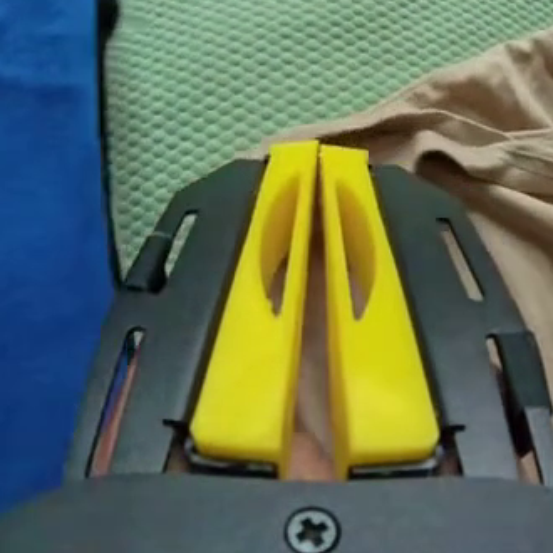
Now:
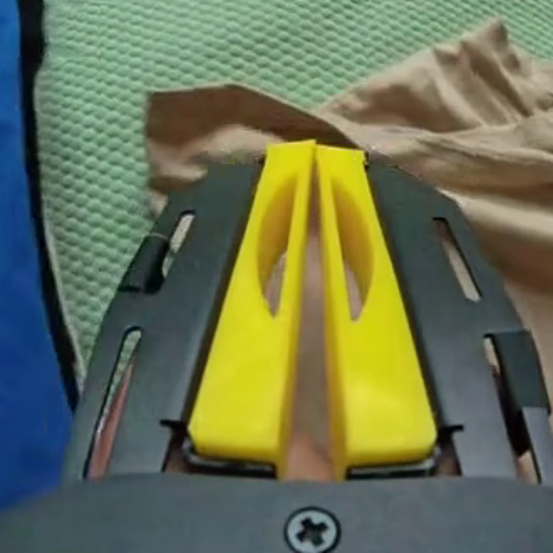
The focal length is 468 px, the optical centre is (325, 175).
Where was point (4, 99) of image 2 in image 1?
[78, 64]
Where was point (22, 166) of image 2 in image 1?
[94, 135]
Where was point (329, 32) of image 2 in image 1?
[404, 20]
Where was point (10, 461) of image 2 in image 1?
[61, 440]
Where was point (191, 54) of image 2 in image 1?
[265, 33]
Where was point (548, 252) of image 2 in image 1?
out of view
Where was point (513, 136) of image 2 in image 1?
out of view
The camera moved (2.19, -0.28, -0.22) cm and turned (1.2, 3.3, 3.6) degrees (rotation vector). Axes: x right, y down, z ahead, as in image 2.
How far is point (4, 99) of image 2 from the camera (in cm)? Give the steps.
Same point in image 1: (78, 64)
Lens distortion: too large to triangulate
Depth by eye ≈ 16.3 cm
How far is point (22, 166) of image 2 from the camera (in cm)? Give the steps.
Same point in image 1: (94, 135)
Lens distortion: too large to triangulate
Depth by eye ≈ 16.6 cm
